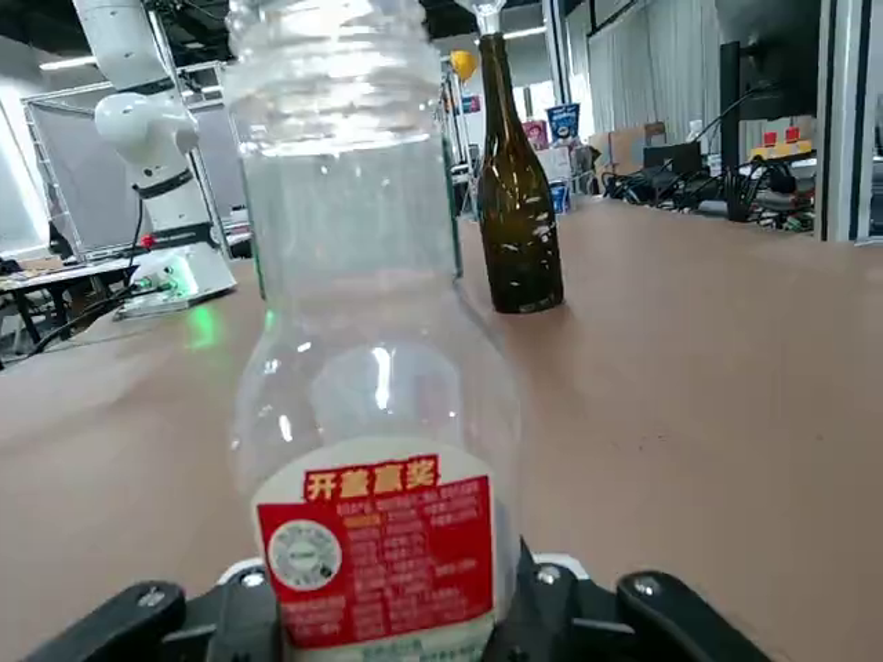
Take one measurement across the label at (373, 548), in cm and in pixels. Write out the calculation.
Physical span ≈ 4.1 cm
Edge pixels: (258, 548), (495, 548)
Apparent span = 495 - 258 = 237 px
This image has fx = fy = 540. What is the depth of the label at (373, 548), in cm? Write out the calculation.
Depth = focal length × physical span / apparent span = 540 × 4.1 / 237 = 9.3 cm
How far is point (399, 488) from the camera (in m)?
0.089
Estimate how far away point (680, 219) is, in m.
0.985
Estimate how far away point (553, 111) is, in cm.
137.9
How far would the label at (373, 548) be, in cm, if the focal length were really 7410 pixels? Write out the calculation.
Depth = focal length × physical span / apparent span = 7410 × 4.1 / 237 = 128.2 cm
